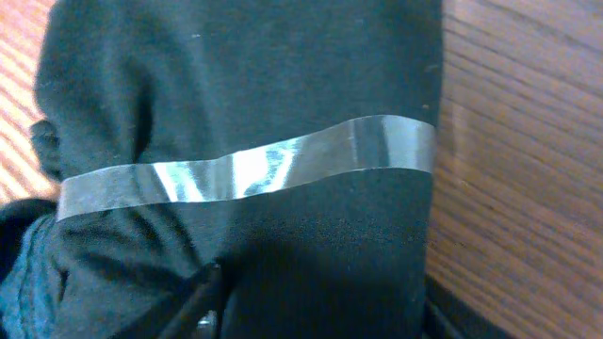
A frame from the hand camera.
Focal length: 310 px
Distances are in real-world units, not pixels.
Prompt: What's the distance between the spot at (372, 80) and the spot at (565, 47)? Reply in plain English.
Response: The straight-line distance between the spot at (372, 80) and the spot at (565, 47) is 0.070 m.

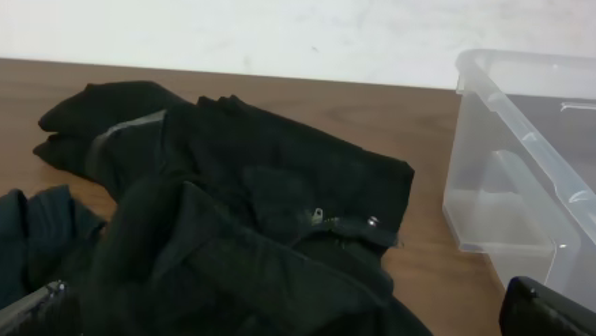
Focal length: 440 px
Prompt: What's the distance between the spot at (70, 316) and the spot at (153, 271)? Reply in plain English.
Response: The straight-line distance between the spot at (70, 316) and the spot at (153, 271) is 0.145 m.

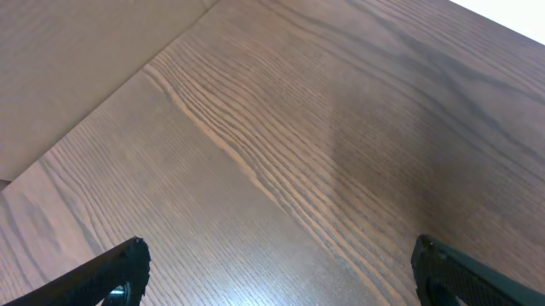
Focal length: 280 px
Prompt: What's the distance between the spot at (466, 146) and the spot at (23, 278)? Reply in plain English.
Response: The straight-line distance between the spot at (466, 146) and the spot at (23, 278) is 0.535 m.

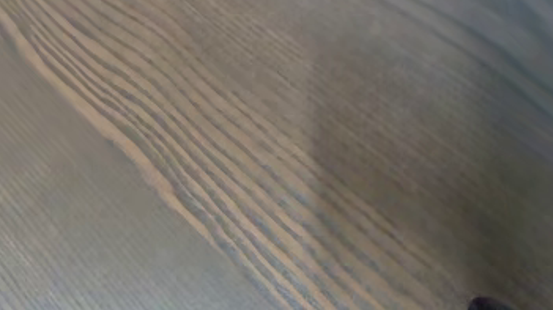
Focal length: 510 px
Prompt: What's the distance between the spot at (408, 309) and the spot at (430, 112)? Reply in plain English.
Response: The straight-line distance between the spot at (408, 309) and the spot at (430, 112) is 0.119 m.

